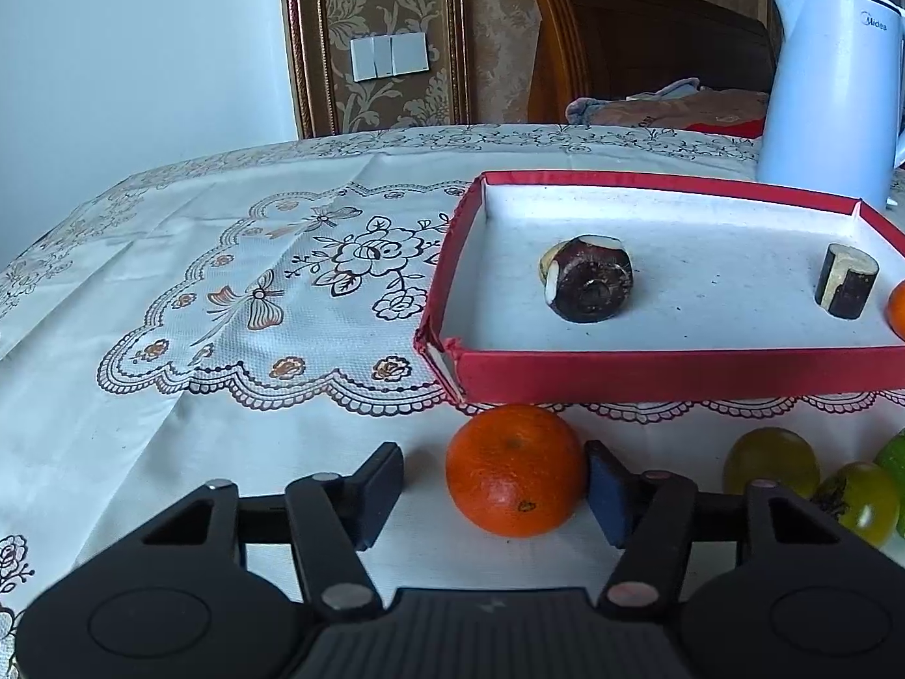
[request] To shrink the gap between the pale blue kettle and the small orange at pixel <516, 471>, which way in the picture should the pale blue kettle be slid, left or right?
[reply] Left
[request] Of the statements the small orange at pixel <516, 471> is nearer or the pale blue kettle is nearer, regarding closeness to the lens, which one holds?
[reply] The small orange is nearer
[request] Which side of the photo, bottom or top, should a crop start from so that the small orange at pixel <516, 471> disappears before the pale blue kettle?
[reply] Bottom
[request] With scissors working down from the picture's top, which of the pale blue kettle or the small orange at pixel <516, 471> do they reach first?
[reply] The pale blue kettle
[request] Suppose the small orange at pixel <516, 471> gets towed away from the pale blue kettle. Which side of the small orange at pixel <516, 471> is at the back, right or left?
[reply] Right
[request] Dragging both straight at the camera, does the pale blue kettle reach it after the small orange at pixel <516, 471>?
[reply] Yes
